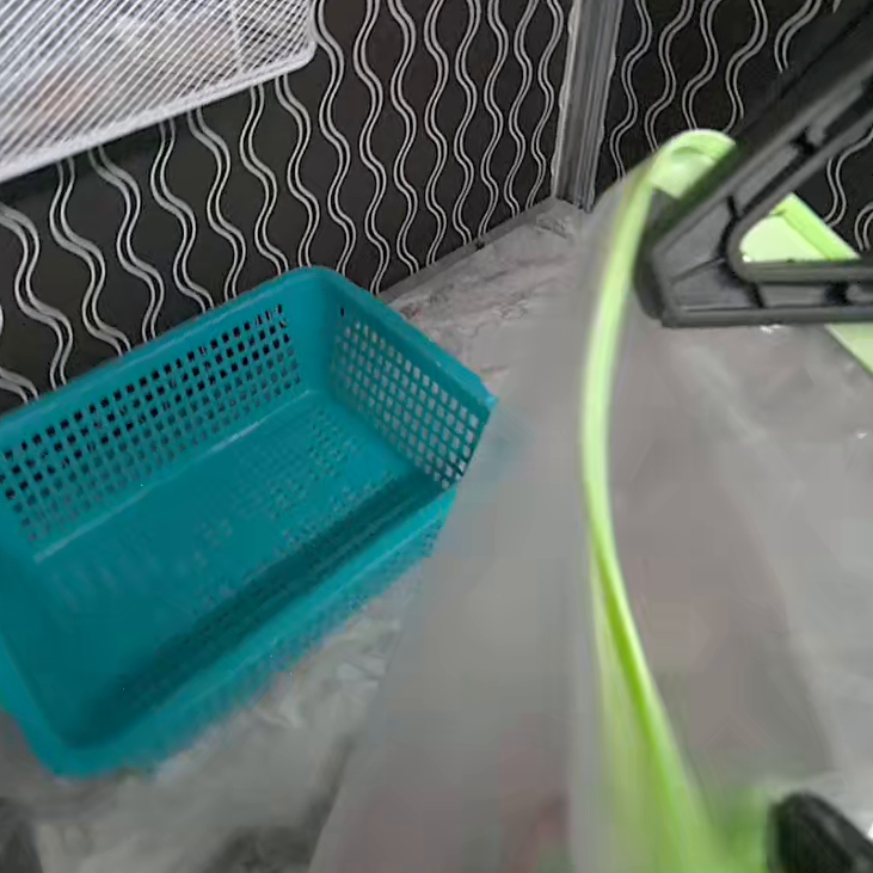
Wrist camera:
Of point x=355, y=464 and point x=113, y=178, point x=113, y=178 is higher.
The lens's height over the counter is fifty-one centimetres.
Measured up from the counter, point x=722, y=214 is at forty-four centimetres.
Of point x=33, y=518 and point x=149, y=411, point x=33, y=518 is lower.
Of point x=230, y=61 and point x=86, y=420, point x=230, y=61 is higher.
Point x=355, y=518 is zero centimetres above the counter.
